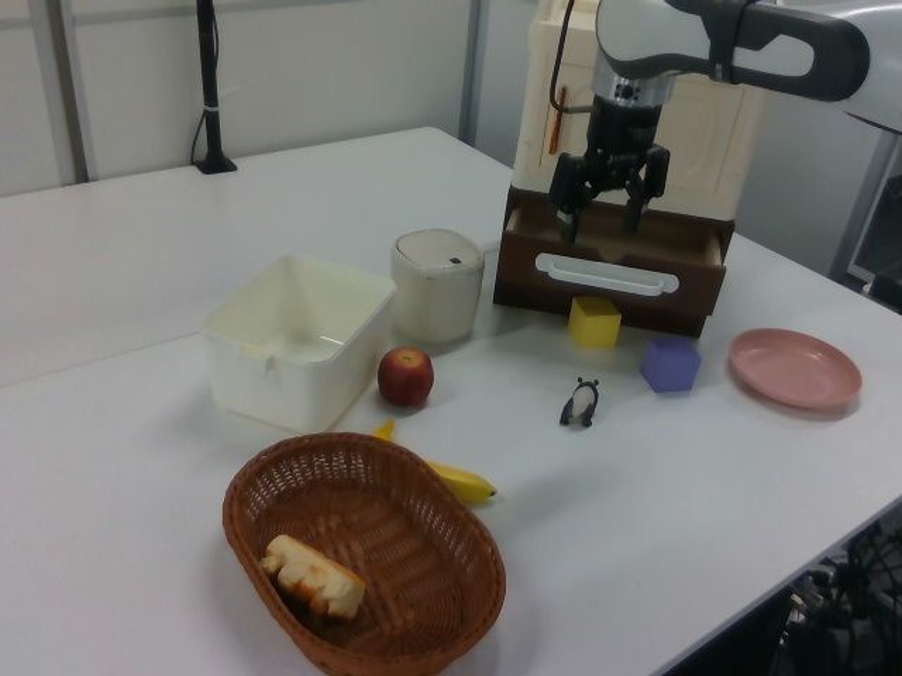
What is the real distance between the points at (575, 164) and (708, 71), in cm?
23.7
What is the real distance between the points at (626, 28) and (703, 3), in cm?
7.1
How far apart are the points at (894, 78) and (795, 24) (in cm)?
8.2
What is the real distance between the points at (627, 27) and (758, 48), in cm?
12.1
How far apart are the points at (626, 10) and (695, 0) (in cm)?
6.2
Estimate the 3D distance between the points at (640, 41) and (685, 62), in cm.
4.5
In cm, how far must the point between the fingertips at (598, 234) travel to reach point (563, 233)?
5.7
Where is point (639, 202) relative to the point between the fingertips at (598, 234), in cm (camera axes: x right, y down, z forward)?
4.7, -3.7, -0.7
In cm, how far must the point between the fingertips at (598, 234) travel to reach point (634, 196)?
6.2
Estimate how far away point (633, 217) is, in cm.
102.6
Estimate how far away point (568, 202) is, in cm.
95.5
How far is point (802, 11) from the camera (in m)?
0.653
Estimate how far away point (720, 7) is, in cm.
68.6
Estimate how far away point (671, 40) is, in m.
0.722
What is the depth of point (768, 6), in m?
0.672
